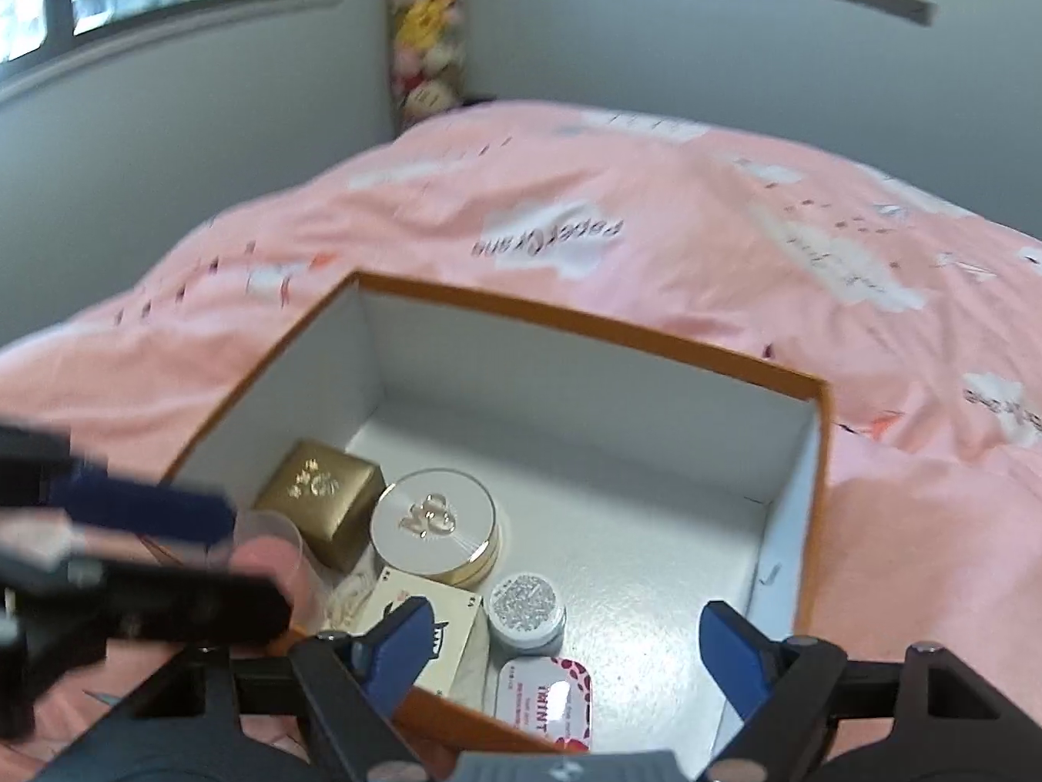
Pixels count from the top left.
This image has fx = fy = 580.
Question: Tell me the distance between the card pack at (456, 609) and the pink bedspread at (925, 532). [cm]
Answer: That's roughly 25.8 cm.

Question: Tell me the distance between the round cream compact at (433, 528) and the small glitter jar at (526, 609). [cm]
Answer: That's roughly 7.4 cm.

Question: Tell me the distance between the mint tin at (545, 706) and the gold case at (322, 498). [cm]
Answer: That's roughly 17.2 cm.

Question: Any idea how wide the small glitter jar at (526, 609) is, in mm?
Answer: 40 mm wide.

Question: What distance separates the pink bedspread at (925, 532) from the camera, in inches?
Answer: It's 10.7 in away.

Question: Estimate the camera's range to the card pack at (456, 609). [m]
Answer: The card pack at (456, 609) sits about 0.293 m away.

